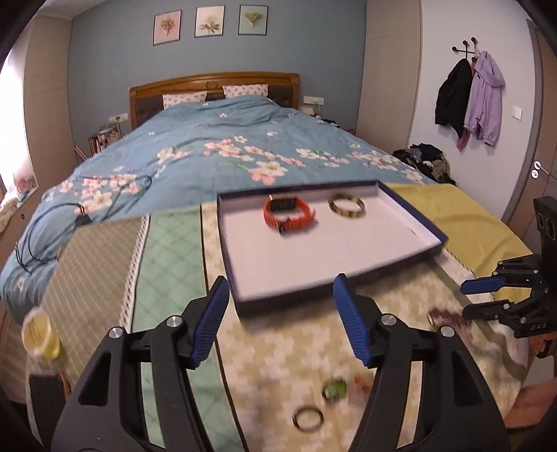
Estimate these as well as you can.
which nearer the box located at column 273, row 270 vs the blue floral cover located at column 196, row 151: The box.
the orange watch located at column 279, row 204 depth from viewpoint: 32 cm.
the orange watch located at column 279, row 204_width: 7 cm.
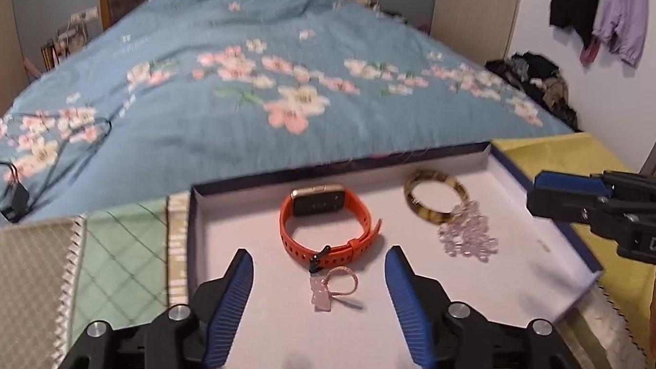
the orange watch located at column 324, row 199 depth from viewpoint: 22 cm.
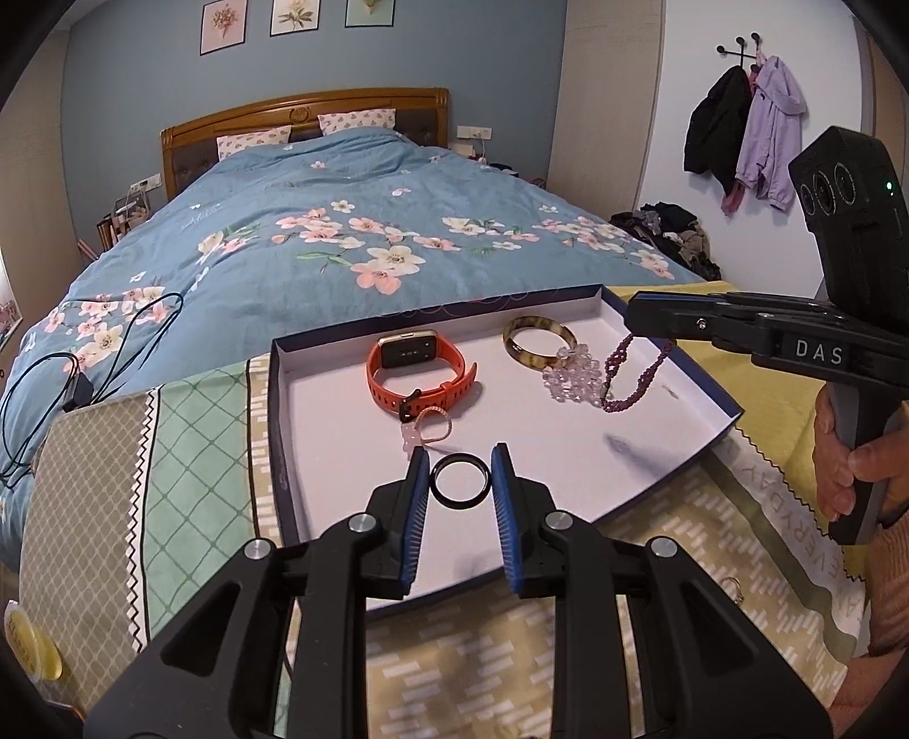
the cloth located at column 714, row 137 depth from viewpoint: 97 cm.
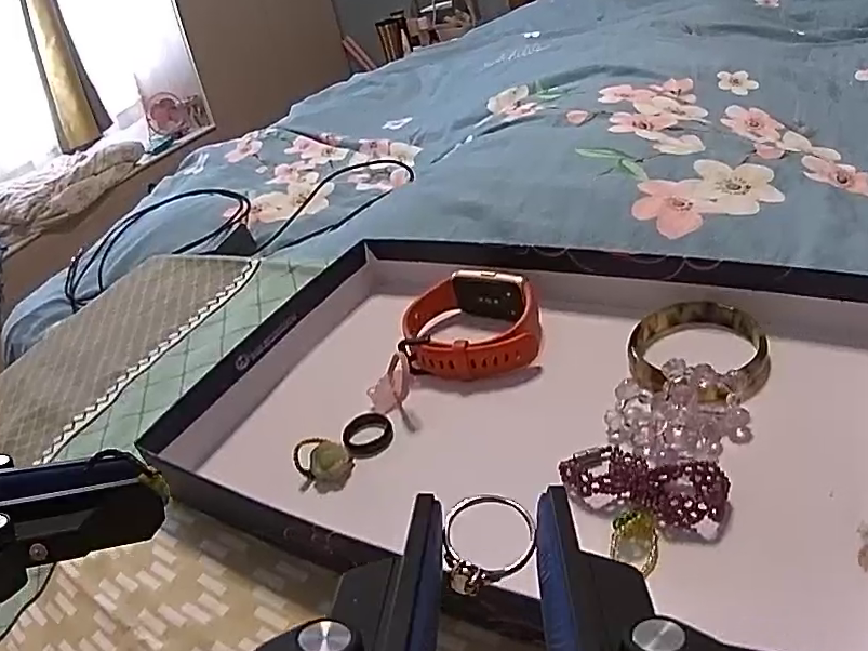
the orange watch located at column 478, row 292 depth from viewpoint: 34 cm.
